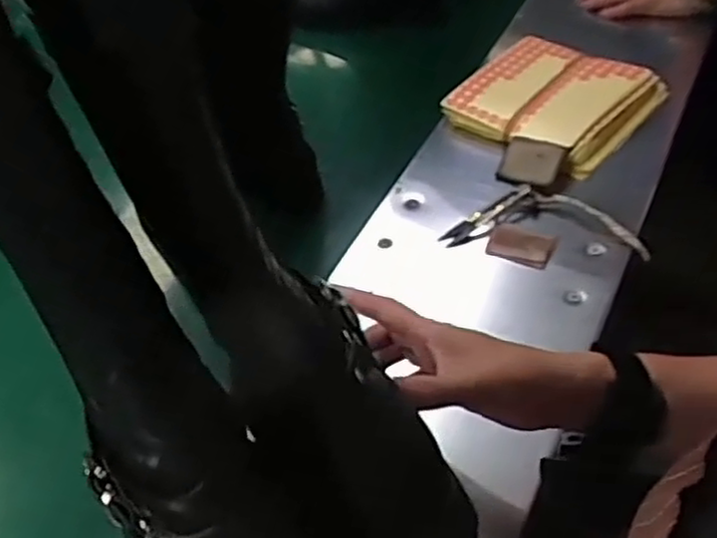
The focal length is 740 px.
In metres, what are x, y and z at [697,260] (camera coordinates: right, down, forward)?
(0.650, -0.016, 1.415)

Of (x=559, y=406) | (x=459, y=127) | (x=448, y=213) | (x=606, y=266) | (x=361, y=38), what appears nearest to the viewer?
(x=559, y=406)

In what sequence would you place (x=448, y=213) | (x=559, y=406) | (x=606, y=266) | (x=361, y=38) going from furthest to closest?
(x=361, y=38) > (x=448, y=213) > (x=606, y=266) > (x=559, y=406)

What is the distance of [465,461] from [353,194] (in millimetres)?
349

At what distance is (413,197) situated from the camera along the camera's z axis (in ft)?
2.532

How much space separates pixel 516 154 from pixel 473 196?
0.063 meters

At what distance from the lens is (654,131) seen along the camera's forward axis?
0.835 m

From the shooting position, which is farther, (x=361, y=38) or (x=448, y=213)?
(x=361, y=38)

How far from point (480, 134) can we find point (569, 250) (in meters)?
0.200

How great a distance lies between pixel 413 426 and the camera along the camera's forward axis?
352mm

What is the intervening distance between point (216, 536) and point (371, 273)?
1.469 feet

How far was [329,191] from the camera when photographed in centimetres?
83.2

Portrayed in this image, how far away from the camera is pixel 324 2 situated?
104.8 centimetres

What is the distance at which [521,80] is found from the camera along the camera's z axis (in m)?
0.849

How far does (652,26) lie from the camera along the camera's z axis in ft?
3.213

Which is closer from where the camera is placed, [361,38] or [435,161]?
[435,161]

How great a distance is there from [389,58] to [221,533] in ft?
3.170

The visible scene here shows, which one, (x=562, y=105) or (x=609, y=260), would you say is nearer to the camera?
(x=609, y=260)

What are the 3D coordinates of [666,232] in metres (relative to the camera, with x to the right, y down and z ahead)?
(0.575, -0.068, 1.376)

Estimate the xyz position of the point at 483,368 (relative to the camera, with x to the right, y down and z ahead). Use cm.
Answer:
(7.4, 5.9, 43.8)

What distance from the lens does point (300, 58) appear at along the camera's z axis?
104.0 cm

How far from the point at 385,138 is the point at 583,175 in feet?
0.722

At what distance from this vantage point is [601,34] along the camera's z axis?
0.988 meters
